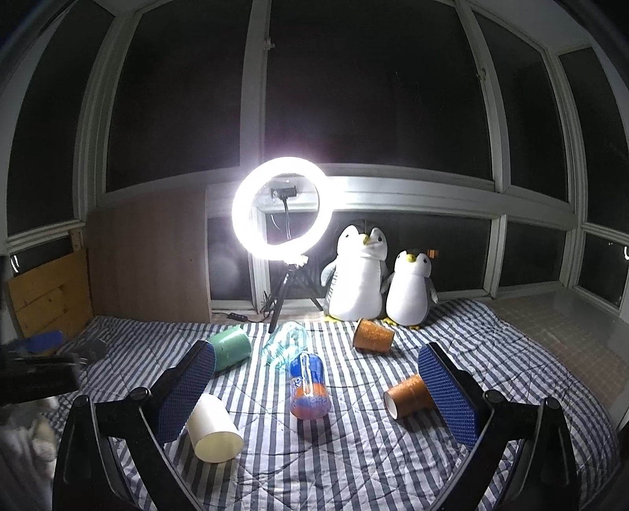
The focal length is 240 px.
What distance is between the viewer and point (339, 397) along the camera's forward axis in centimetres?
39.9

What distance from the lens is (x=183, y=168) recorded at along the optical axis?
2.084 ft

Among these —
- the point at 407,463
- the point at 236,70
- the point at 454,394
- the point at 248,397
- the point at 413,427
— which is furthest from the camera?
the point at 236,70

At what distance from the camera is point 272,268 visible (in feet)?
2.510

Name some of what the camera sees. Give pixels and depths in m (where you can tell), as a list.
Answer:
- penguins (407,295): 0.602 m
- tripod (282,294): 0.658 m
- clear bottle (285,342)
- blue-orange soda bottle (309,387): 0.348 m

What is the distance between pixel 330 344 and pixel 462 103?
95.8 cm

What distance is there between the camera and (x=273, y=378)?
0.449 meters

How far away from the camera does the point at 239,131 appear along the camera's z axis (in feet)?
1.983

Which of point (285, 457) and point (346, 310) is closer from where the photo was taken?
point (285, 457)

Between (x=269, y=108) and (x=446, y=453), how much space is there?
92.4 centimetres

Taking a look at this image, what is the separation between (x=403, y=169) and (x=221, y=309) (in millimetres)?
746

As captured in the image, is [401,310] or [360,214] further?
[360,214]

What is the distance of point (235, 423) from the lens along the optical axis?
331mm

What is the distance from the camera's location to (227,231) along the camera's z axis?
0.732 meters

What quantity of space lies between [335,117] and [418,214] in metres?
0.409

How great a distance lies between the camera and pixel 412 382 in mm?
341

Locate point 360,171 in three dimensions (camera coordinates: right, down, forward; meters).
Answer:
(0.135, -0.302, 0.680)

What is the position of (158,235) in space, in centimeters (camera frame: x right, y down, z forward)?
(-47.5, -11.3, 61.9)
